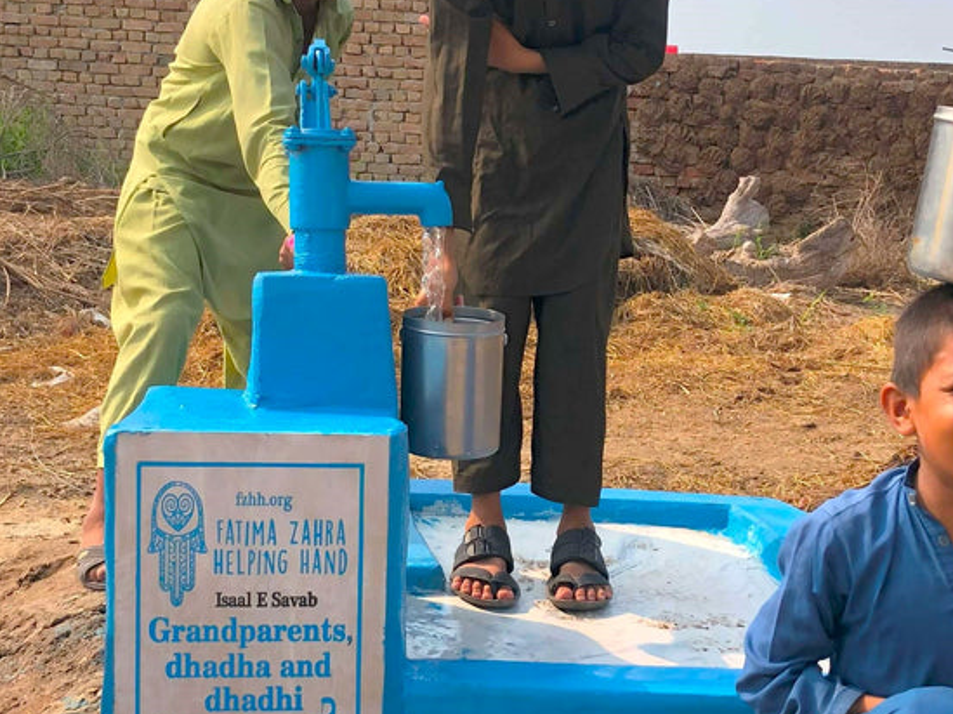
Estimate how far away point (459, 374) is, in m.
2.570
